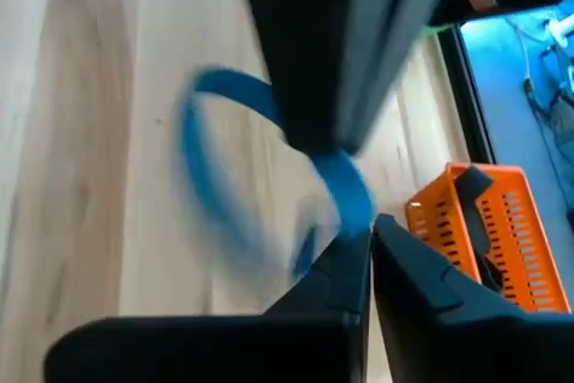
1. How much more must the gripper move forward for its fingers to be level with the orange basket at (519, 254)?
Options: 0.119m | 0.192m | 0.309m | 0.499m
0.192m
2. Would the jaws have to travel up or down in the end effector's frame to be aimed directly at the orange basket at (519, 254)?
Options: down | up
down
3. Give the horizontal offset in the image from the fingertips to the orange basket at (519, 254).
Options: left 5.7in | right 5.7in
right 5.7in
